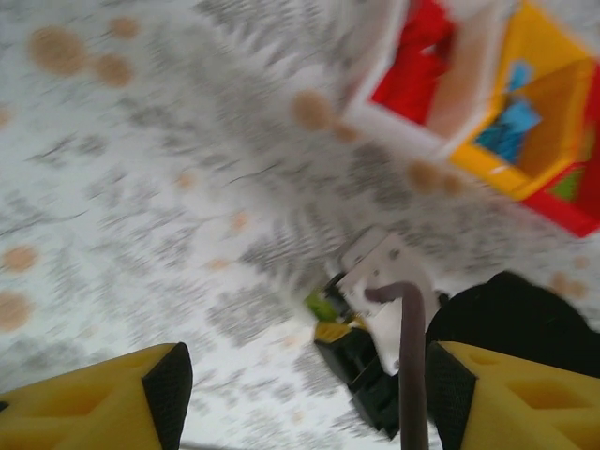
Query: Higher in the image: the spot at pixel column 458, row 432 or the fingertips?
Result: In the image, the fingertips appear higher than the spot at pixel column 458, row 432.
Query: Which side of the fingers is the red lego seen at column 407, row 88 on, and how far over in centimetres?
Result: My estimate is 9.7 cm to the right.
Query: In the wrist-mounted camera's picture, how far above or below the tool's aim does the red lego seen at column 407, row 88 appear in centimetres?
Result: 3.8 cm up relative to the gripper axis.
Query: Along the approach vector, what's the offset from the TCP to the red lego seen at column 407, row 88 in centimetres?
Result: Around 30.4 cm to go.
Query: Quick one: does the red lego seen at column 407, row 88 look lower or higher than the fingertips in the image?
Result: In the image, the red lego seen at column 407, row 88 appears higher than the fingertips.
